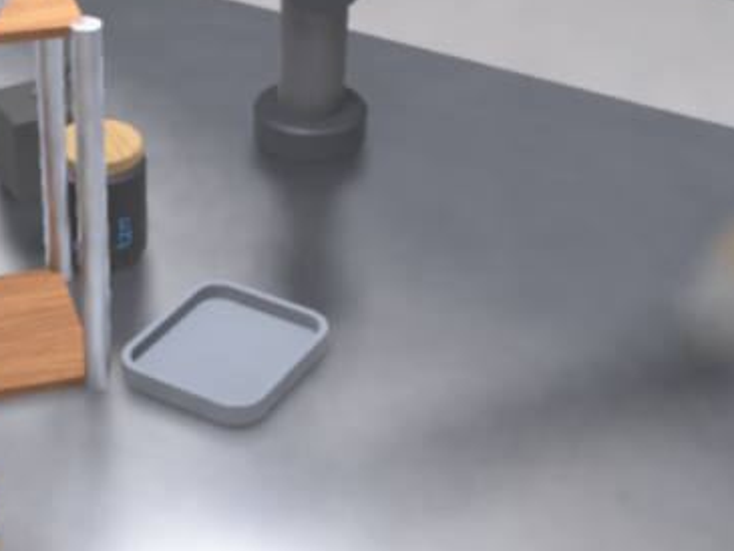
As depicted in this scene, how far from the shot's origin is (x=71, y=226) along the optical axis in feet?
4.66

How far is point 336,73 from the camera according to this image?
1599mm

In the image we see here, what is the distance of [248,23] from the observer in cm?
186.5

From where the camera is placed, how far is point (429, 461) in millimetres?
1262

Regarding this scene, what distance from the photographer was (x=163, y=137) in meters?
1.64

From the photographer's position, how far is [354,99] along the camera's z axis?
165.4cm

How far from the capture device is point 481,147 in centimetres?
165.9

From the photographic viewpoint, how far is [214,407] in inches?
50.39

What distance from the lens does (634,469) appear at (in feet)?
4.16
